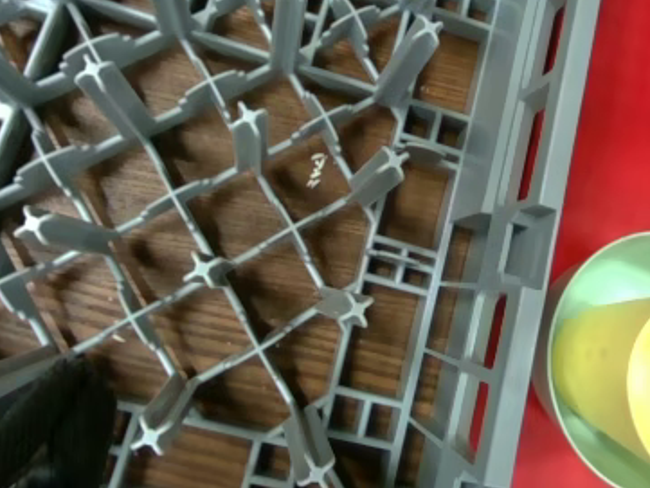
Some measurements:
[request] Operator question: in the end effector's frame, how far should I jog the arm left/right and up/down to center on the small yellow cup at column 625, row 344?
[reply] Right 9.1 centimeters; down 8.2 centimeters
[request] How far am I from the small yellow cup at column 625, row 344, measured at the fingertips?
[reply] About 16.1 centimeters
